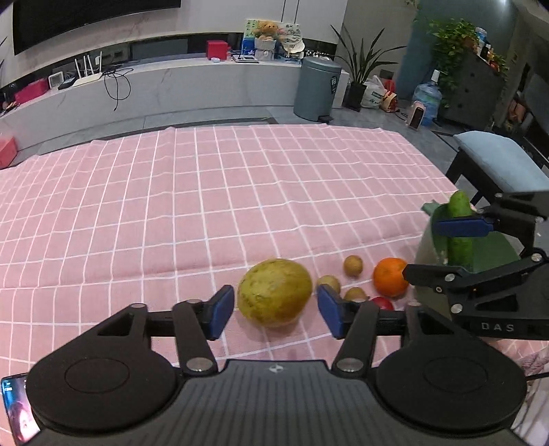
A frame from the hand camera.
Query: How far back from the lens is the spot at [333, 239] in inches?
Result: 12.7
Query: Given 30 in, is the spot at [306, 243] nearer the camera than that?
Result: yes
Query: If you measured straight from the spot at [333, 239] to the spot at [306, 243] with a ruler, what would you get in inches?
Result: 1.5
